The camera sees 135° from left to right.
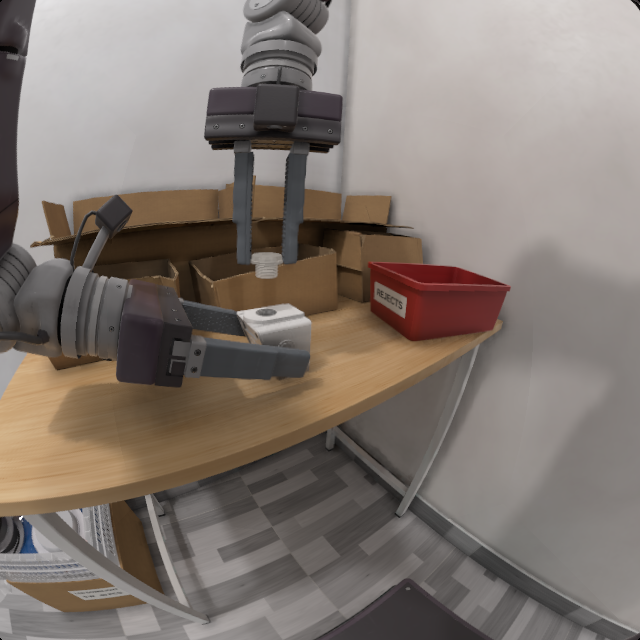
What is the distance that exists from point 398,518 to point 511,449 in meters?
0.497

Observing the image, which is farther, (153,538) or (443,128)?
(153,538)

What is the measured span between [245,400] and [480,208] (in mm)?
564

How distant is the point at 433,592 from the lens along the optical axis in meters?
0.457

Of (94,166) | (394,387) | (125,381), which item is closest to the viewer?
(125,381)

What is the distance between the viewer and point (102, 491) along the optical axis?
113 millimetres

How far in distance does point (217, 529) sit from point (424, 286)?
3.024 feet

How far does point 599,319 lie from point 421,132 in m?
0.574

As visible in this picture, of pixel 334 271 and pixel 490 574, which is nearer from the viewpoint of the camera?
pixel 334 271

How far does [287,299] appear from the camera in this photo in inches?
15.50

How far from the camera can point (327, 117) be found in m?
0.179

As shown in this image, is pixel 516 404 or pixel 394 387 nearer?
pixel 394 387

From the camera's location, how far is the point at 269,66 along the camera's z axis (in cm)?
14.7

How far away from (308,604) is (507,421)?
0.717 m

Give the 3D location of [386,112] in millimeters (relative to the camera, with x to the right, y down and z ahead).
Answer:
(186, -580, 589)

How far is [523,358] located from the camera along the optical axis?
44.9cm

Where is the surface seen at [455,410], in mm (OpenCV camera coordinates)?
(319, 213, 560)

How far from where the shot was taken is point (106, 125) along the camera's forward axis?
0.336m

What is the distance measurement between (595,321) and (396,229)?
1.724ft

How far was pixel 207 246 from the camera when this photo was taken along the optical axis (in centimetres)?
42.7

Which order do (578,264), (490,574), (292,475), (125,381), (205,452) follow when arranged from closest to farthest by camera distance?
(125,381) < (205,452) < (578,264) < (490,574) < (292,475)

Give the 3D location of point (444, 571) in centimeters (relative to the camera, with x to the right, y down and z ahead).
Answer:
(38.7, 78.1, 52.0)

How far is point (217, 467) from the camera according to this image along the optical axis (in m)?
0.165
